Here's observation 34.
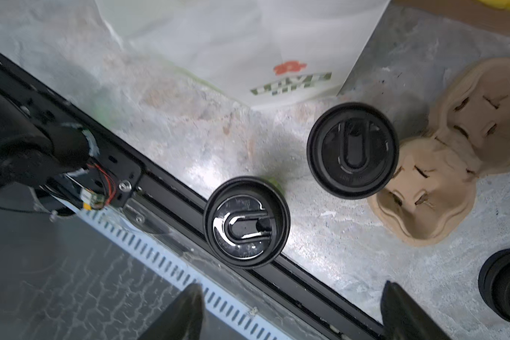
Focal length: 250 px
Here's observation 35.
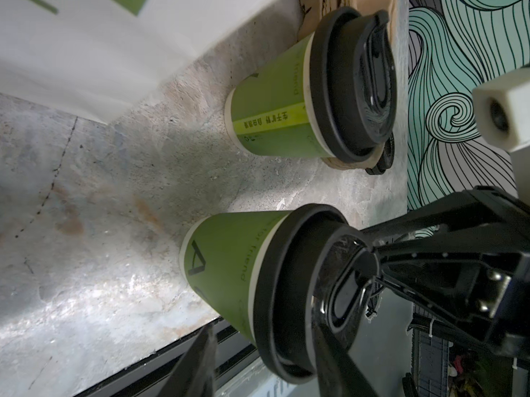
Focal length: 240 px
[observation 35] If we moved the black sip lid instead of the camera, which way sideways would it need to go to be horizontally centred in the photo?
Left.
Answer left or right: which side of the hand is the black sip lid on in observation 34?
Right.
